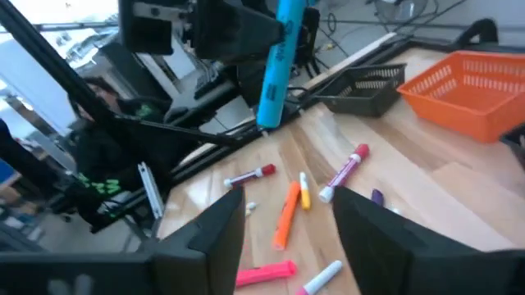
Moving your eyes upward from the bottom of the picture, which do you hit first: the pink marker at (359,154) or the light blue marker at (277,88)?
the pink marker
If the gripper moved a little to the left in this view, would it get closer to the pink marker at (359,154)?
no
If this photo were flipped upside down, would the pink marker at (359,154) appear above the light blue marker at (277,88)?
yes
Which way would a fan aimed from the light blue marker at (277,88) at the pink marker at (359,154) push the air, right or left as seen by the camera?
right
